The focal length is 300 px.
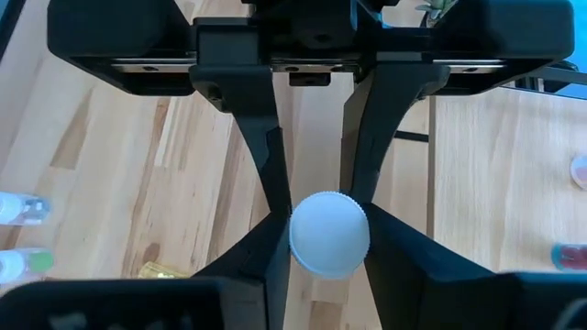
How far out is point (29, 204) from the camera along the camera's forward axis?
32.8 centimetres

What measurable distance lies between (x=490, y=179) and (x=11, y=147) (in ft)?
1.758

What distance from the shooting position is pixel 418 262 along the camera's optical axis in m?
0.064

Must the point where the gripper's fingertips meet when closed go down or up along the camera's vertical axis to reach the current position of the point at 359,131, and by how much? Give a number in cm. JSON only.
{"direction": "up", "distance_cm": 3.3}

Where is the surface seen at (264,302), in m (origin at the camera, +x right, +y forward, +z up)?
(-0.007, 0.061, -0.028)

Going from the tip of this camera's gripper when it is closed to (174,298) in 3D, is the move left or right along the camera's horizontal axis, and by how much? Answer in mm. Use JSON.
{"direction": "left", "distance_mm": 26}

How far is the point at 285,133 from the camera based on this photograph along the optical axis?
402 mm

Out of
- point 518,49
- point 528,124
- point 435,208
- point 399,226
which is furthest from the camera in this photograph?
point 528,124

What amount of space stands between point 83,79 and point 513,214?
517 mm

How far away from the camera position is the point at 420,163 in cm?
40.9

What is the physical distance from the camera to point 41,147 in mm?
369

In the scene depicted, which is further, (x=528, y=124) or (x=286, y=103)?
(x=286, y=103)

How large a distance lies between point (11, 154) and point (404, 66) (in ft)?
1.538

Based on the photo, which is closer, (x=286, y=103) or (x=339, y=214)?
(x=339, y=214)

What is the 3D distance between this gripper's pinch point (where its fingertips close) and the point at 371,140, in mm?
40

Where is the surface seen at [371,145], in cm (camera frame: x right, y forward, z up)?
(3.1, 12.8, 0.9)

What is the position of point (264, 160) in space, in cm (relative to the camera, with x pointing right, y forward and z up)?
(-1.5, 12.6, 0.2)

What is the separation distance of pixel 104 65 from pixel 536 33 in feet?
0.518

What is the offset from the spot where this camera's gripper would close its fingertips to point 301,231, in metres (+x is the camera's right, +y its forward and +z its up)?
(-0.010, -0.019, -0.002)

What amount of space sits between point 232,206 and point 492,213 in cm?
27.7

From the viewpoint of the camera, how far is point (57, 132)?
37.5 cm

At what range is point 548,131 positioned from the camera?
0.268 metres

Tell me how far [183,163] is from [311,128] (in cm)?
17.4

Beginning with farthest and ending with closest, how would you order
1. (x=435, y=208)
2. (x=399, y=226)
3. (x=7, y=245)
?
(x=7, y=245) → (x=435, y=208) → (x=399, y=226)

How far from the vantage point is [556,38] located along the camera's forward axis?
110 mm

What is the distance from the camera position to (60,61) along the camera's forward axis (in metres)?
0.397
